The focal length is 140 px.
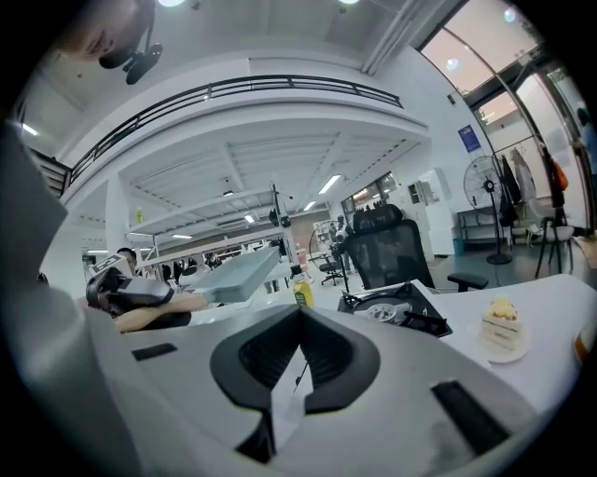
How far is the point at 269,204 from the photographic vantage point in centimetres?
198.9

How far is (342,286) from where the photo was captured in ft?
9.841

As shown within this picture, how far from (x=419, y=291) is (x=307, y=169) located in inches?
144.66

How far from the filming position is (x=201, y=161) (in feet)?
6.590

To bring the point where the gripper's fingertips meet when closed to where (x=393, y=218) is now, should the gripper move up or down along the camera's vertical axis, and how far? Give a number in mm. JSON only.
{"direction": "up", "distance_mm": 172}

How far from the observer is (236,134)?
1.455m

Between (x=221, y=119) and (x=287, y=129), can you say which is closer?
(x=221, y=119)

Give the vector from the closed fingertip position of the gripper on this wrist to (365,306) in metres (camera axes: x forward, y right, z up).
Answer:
(0.203, 0.174, -0.124)

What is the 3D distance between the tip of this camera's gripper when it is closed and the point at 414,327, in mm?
254

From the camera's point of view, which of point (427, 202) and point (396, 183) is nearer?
point (427, 202)

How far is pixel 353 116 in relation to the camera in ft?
5.139

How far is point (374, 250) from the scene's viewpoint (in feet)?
2.885

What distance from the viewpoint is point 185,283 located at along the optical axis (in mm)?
1194

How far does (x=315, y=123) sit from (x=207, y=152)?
1.733 meters

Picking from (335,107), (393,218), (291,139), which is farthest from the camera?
(291,139)

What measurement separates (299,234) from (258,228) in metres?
1.636

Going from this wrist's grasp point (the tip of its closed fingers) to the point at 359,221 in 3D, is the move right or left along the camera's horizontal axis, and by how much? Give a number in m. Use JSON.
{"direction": "right", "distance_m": 0.442}

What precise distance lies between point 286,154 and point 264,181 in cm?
120.9

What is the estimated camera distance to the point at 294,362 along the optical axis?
266 mm

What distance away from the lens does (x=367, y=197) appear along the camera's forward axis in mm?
4623

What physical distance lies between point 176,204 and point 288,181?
3.264 metres

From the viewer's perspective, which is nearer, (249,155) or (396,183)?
(249,155)

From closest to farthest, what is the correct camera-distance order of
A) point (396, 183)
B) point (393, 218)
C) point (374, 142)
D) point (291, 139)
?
point (393, 218) → point (291, 139) → point (374, 142) → point (396, 183)

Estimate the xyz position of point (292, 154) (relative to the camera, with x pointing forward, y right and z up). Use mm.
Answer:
(2630, -124, 1660)

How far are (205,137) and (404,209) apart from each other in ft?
13.378

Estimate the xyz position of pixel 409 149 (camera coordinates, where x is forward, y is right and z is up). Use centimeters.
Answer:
(257.1, 272.6, 210.3)

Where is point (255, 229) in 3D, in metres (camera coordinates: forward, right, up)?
(5.295, -1.681, 0.220)
